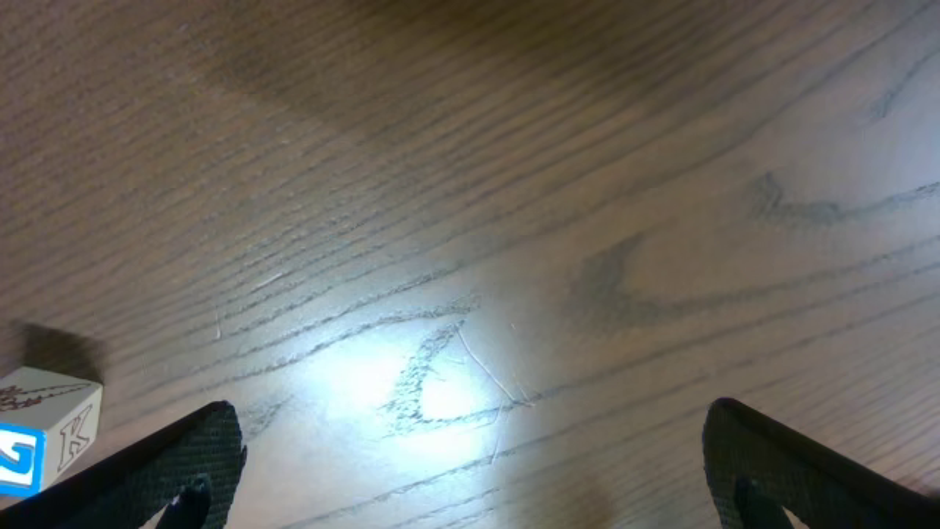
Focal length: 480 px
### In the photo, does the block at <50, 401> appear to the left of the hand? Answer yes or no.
Yes

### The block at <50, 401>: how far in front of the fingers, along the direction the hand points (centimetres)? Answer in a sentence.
The remaining forward travel before the fingers are even with the block at <50, 401> is 6.1 cm.

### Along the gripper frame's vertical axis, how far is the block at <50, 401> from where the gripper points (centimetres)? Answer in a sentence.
The up/down move of the end effector in its own frame that lines it up with the block at <50, 401> is 4.5 cm down.

